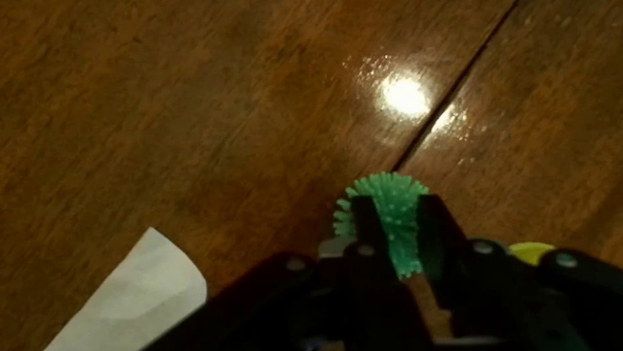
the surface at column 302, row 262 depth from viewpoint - 12.0 cm.
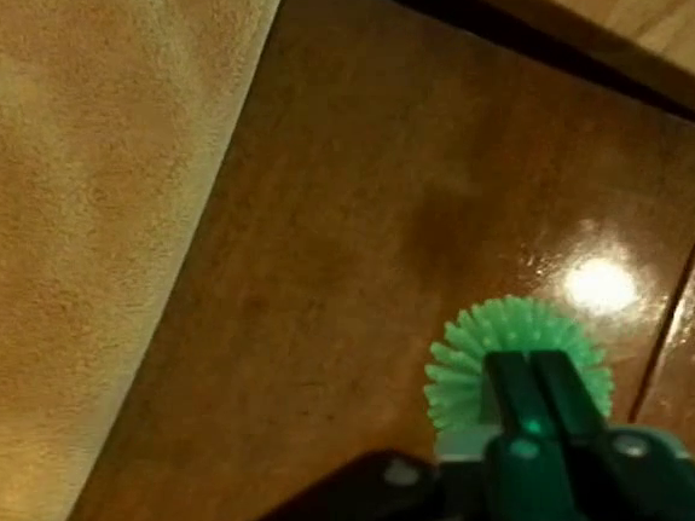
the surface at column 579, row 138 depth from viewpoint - 37.6 cm.
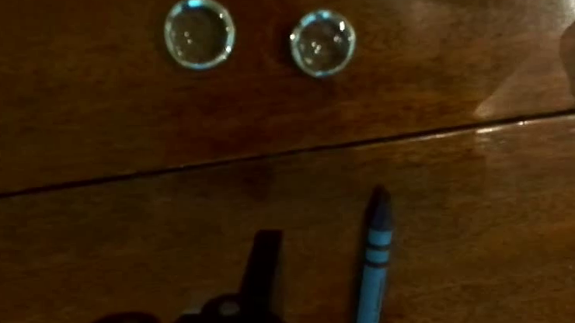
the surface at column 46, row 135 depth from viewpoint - 16.5 cm.
